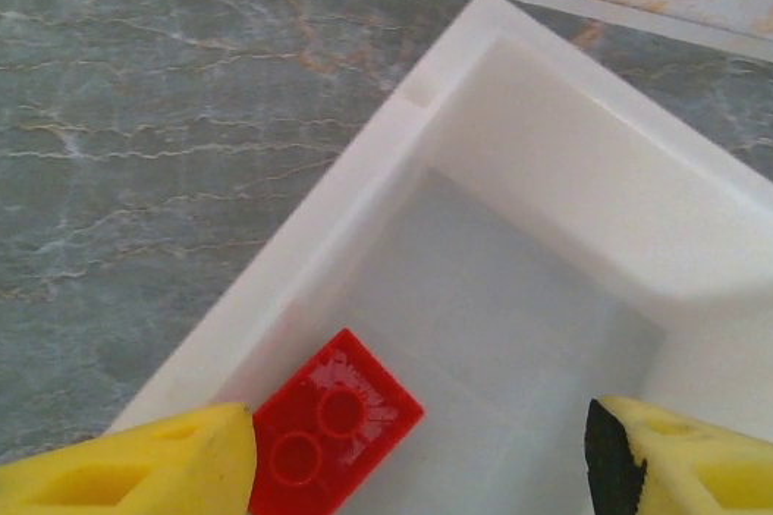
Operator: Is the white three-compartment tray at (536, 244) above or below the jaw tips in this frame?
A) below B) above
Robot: B
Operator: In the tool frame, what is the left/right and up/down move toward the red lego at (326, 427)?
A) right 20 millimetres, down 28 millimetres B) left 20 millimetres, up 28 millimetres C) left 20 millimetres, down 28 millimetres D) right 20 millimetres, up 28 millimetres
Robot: C
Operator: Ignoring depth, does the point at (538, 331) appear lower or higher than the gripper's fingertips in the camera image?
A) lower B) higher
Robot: B
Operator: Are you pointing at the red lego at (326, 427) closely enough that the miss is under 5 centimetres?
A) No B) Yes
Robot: B
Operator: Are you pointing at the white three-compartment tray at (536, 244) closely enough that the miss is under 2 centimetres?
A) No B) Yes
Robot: A
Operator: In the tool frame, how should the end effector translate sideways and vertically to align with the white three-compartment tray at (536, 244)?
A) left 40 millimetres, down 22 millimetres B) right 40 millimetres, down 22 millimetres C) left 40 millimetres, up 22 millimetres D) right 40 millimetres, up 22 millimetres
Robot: B
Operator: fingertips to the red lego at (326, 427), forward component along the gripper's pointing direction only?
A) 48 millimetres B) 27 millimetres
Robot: B
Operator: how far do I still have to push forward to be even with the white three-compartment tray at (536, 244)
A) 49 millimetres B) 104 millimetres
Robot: B
